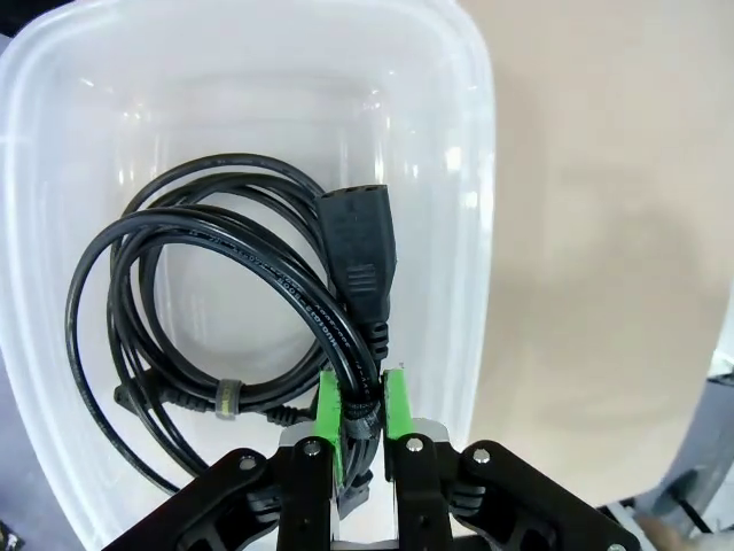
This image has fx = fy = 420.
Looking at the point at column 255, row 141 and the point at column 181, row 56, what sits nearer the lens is the point at column 181, row 56.
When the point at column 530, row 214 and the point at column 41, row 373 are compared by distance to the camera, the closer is the point at column 41, row 373.
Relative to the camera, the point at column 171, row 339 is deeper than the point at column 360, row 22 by 0.107 m.
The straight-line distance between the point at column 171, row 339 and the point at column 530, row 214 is 0.255 m.
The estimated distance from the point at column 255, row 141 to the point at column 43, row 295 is 0.146 m.
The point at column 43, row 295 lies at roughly 0.163 m from the camera.
